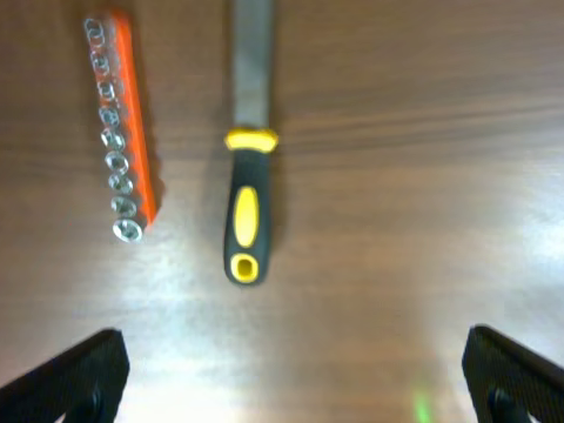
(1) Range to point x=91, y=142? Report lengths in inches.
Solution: Close to 8.7 in.
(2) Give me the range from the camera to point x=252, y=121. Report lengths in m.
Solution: Close to 0.202 m.
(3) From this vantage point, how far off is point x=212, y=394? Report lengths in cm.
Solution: Its depth is about 34.6 cm.
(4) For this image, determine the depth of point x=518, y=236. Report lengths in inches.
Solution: Close to 9.1 in.
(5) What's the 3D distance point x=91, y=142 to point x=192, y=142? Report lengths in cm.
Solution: The distance is about 5.9 cm.
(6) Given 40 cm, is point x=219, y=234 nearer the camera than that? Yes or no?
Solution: yes
